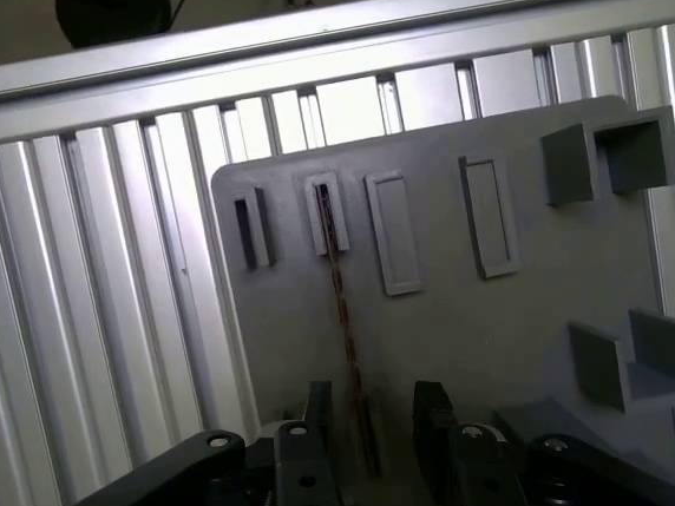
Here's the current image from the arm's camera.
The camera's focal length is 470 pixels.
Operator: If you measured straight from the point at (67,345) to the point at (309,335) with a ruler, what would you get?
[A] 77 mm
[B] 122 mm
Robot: [B] 122 mm
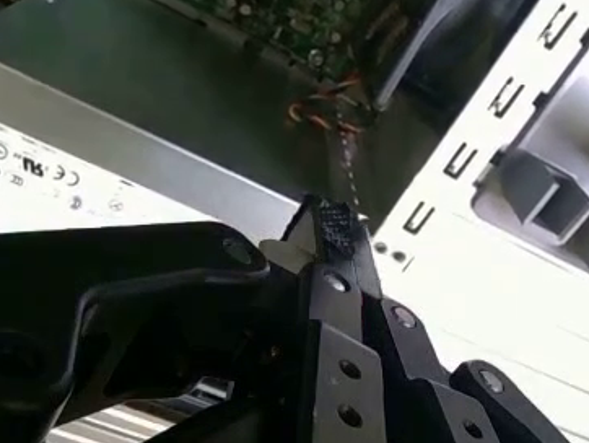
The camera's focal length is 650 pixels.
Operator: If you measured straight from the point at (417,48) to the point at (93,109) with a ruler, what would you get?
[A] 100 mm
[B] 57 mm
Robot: [A] 100 mm
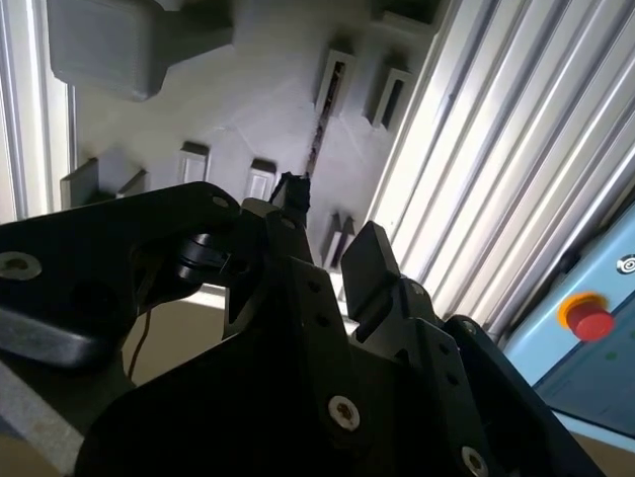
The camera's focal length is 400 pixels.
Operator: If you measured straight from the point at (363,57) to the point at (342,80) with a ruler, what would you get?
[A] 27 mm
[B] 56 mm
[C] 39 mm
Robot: [A] 27 mm
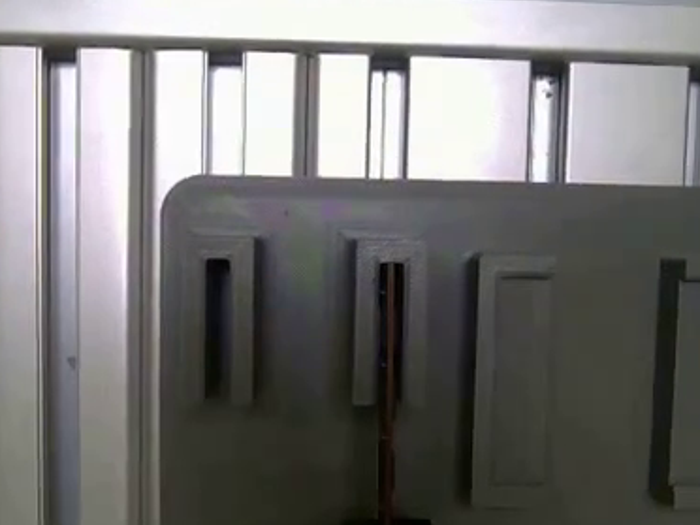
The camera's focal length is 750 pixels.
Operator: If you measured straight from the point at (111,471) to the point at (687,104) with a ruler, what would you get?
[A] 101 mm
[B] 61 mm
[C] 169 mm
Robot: [C] 169 mm
